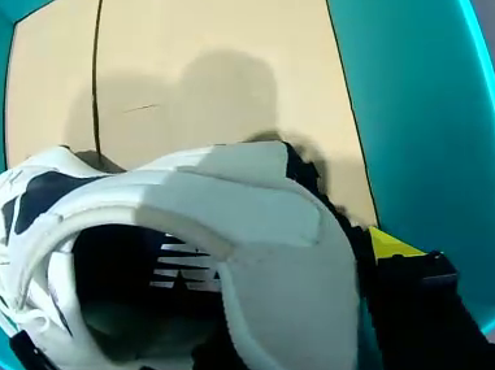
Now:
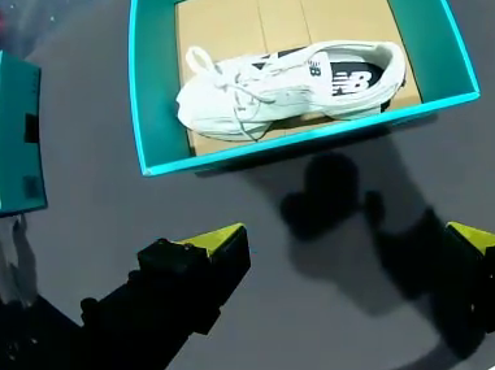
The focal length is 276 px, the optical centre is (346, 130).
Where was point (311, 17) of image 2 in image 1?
[174, 47]
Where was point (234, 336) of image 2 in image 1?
out of view
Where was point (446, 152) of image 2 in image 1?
hidden
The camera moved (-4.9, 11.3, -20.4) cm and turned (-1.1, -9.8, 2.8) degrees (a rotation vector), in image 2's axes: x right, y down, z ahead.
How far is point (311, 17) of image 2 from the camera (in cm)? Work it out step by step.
Same point in image 1: (174, 47)
Lens distortion: too large to triangulate
Estimated depth ≈ 39.8 cm
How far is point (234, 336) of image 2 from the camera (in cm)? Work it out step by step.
Same point in image 1: out of view, so can't triangulate
Estimated depth ≈ 32.6 cm
